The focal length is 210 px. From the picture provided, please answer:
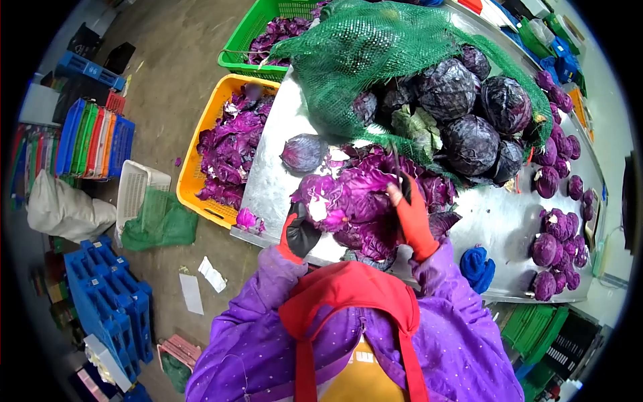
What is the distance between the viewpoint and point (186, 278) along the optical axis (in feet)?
3.878

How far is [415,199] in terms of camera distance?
33.8 centimetres

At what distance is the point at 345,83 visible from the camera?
0.326 m

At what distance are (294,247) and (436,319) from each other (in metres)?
0.273

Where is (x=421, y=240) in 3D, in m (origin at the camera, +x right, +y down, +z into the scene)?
(0.165, 0.063, 0.316)

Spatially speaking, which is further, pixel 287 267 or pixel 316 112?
pixel 316 112

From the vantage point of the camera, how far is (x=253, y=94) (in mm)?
724

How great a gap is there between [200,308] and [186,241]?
0.499 meters

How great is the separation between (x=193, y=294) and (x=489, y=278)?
1682 mm

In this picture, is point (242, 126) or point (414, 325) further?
point (242, 126)

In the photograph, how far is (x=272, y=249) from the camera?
1.229 ft

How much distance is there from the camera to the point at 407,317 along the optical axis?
238 mm

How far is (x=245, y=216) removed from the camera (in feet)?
1.583

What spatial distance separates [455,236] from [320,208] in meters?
0.402

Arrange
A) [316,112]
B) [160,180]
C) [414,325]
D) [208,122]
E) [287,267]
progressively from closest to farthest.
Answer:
[414,325] → [287,267] → [316,112] → [208,122] → [160,180]

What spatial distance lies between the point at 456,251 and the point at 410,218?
0.298 m

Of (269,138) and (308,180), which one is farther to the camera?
(269,138)

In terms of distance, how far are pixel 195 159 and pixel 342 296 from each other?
2.653 ft

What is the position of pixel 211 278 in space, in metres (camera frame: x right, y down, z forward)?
(-0.782, 0.529, 1.212)

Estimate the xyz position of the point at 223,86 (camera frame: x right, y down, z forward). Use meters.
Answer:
(-0.421, -0.490, 0.691)

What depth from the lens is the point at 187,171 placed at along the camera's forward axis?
2.352ft

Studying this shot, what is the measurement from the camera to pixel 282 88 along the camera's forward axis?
471 mm

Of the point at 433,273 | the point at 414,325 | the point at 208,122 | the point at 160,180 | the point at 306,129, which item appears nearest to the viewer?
the point at 414,325
